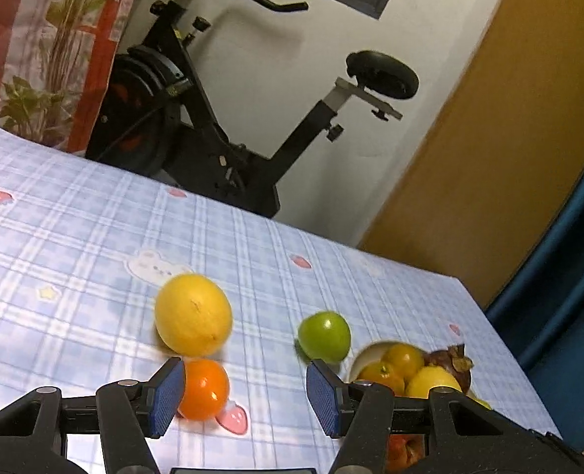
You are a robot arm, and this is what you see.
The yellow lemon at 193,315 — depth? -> Estimated at 22.4 centimetres.
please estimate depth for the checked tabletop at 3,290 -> Around 20.5 centimetres.
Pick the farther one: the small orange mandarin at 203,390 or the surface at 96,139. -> The farther one is the surface at 96,139.
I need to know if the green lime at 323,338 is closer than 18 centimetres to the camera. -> No
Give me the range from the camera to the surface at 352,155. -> Around 128.6 centimetres.
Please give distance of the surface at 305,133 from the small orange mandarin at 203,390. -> I'd say 89.9 centimetres.
